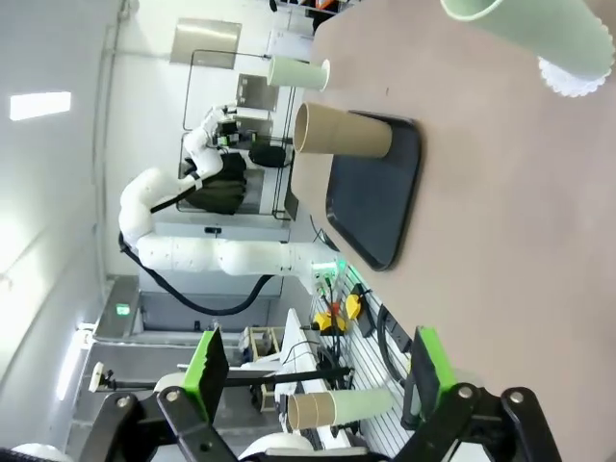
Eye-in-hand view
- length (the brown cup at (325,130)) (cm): 17.1
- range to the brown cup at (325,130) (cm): 53.3
